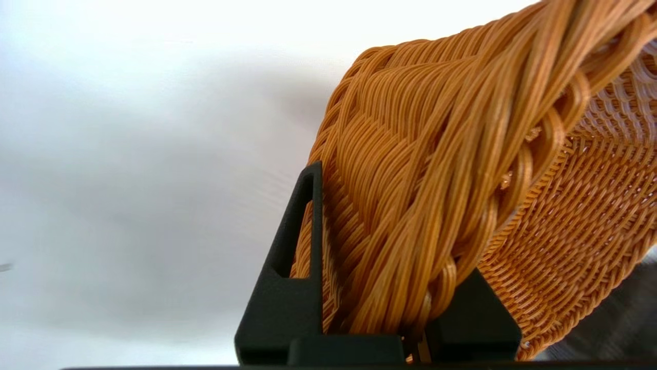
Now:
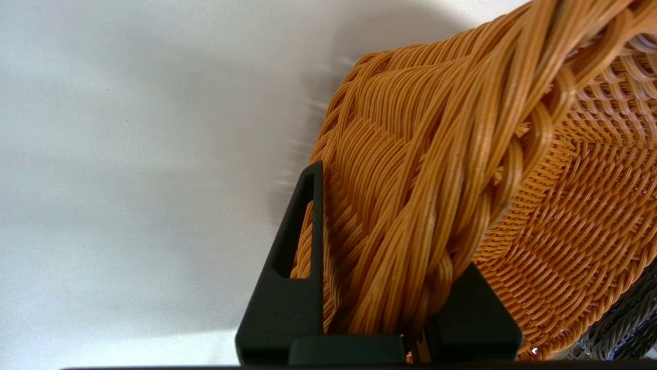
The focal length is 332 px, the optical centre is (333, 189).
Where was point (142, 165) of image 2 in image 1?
hidden
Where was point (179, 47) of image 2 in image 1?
hidden
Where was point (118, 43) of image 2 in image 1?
hidden
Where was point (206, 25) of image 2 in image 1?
hidden
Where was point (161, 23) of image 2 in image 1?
hidden
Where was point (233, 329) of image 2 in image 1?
hidden
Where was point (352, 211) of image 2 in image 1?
on the gripper
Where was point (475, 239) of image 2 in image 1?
on the gripper
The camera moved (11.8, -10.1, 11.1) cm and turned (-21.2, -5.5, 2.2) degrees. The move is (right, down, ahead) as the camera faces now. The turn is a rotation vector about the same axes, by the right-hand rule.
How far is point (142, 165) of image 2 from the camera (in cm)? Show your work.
Same point in image 1: hidden, so can't triangulate
Estimated depth ~ 13.3 cm
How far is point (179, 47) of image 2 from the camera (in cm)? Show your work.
Same point in image 1: hidden, so can't triangulate
Estimated depth ~ 11.7 cm
